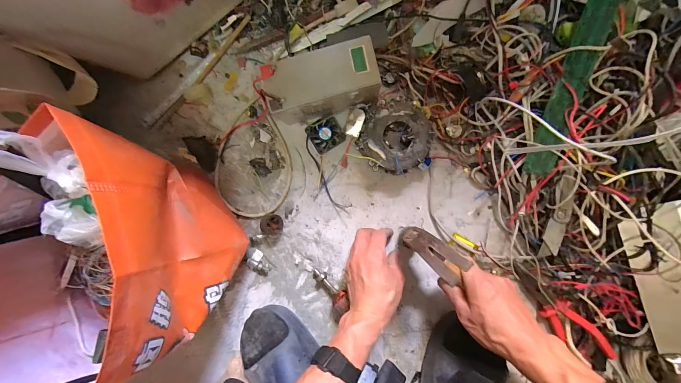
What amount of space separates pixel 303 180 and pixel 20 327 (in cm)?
38.6

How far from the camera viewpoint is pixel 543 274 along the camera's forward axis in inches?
17.82

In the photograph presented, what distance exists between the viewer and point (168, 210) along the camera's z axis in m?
0.357

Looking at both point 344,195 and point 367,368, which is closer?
point 367,368

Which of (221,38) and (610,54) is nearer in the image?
(610,54)

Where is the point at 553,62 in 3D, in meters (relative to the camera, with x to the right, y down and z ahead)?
(0.281, -0.170, 0.396)

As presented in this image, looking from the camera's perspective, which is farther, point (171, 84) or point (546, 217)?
point (171, 84)

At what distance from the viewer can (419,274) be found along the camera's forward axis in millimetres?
487

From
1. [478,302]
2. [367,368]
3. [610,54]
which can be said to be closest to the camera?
[367,368]

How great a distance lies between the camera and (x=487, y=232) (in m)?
0.464

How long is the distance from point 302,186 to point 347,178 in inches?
2.96

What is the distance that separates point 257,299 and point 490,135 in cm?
45.4

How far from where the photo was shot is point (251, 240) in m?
0.480

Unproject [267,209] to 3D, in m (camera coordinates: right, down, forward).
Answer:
(-0.121, 0.030, 0.500)

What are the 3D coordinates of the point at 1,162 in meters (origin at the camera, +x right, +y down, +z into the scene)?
(-0.300, -0.025, 0.266)

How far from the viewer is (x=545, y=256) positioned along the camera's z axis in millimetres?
447

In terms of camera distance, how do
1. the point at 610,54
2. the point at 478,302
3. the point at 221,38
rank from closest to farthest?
the point at 478,302 < the point at 610,54 < the point at 221,38

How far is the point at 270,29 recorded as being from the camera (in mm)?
480

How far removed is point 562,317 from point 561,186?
0.654 feet

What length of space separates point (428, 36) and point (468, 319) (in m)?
0.396

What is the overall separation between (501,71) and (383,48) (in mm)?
171

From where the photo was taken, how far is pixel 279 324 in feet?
1.541

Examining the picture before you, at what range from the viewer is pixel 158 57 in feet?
1.521
